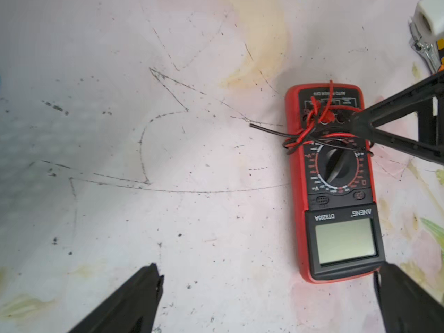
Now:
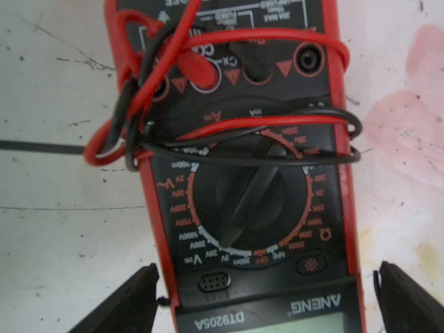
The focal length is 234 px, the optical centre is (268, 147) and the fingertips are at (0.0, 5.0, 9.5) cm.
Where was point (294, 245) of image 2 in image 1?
[352, 186]
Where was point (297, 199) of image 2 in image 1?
[354, 166]
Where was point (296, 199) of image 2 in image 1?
[353, 166]
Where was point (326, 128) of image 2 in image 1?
[362, 141]
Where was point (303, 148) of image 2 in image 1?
[356, 147]
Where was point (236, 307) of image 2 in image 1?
[331, 211]
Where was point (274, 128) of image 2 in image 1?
[346, 139]
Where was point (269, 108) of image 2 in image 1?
[344, 131]
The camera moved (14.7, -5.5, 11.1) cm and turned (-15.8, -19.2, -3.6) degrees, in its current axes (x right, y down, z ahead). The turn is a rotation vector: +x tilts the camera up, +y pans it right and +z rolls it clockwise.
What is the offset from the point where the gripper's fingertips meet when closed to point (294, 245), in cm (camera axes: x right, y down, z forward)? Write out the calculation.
In image 1: (352, 186)
Lens distortion: small
With the camera's turn undone = (352, 186) rotated by (15.8, 19.2, 3.6) degrees = (454, 131)
Parallax in x = 454 − 294 = 160 px
Pixels from centre = 454 − 268 = 186 px
Depth = (focal length × move right − pixels from centre × move ahead) ÷ parallax = (234 × 14.7 − 186 × 11.1) ÷ 160 = (3439.8 − 2064.6) ÷ 160 = 1375.2 ÷ 160 = 8.6 cm
Right of the camera ≈ 0.9 cm
Down from the camera ≈ 3.4 cm
Offset = (right, down, depth) − fingertips = (0.9, 3.4, 8.6) − (0.0, 5.0, 9.5) = (0.9, -1.6, -0.9) cm
Between the fingers? no
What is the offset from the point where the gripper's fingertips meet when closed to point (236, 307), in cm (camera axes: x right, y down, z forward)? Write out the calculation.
In image 1: (331, 211)
Lens distortion: small
With the camera's turn undone = (331, 211) rotated by (15.8, 19.2, 3.6) degrees = (420, 156)
Parallax in x = 420 − 236 = 184 px
Pixels from centre = 420 − 268 = 152 px
Depth = (focal length × move right − pixels from centre × move ahead) ÷ parallax = (234 × 14.7 − 152 × 11.1) ÷ 184 = (3439.8 − 1687.2) ÷ 184 = 1752.6 ÷ 184 = 9.5 cm
Right of the camera ≈ -1.3 cm
Down from the camera ≈ 6.1 cm
Offset = (right, down, depth) − fingertips = (-1.3, 6.1, 9.5) − (0.0, 5.0, 9.5) = (-1.3, 1.1, 0.0) cm
Between the fingers? yes
